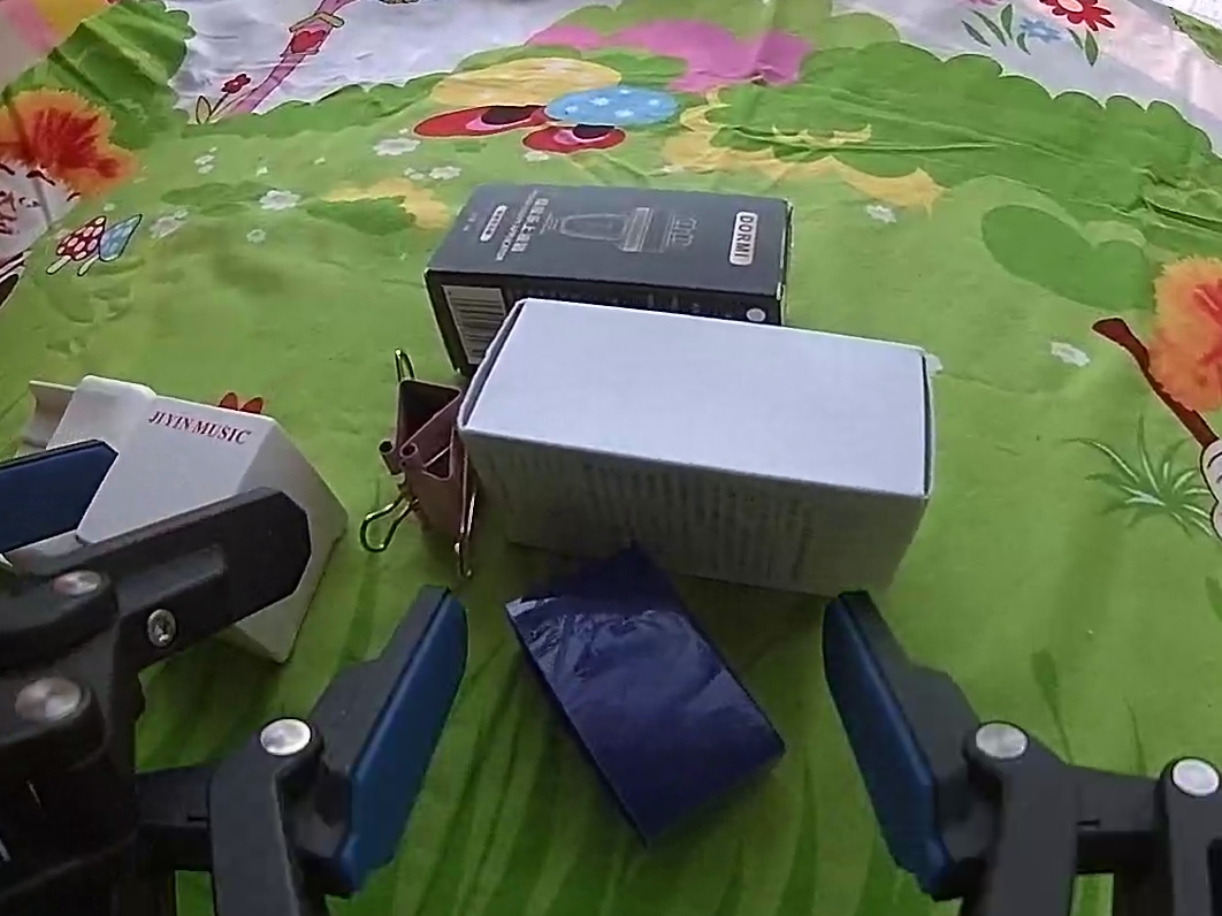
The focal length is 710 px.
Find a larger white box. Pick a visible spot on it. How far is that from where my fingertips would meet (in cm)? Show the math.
Where the fingertips would meet: at (653, 607), depth: about 12.9 cm
Larger white box: at (727, 448), depth: about 11.6 cm
Forward = object depth - fingertip depth = 11.6 - 12.9 = -1.3 cm
Right of the fingertips: about 1.2 cm
Down from the fingertips: about -3.1 cm
Total distance = sqrt(forward^2 + right^2 + down^2) = sqrt((-1.3)^2 + 1.2^2 + (-3.1)^2) = 3.6 cm
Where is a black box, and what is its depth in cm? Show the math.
Location: (606, 245)
Edges: (427, 286), (788, 230)
Size in the image = sqrt((788 - 427)^2 + (286 - 230)^2) = 365 px
Actual size: about 8.5 cm
Depth = focal length * actual size / size in the image = 710 * 8.5 / 365 = 16.5 cm
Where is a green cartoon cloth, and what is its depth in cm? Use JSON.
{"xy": [1009, 157], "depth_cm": 24.6}
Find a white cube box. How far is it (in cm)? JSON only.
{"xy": [184, 458], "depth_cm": 12.2}
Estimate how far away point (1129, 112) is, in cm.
25.7
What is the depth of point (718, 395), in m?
0.12
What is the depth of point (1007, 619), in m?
0.14
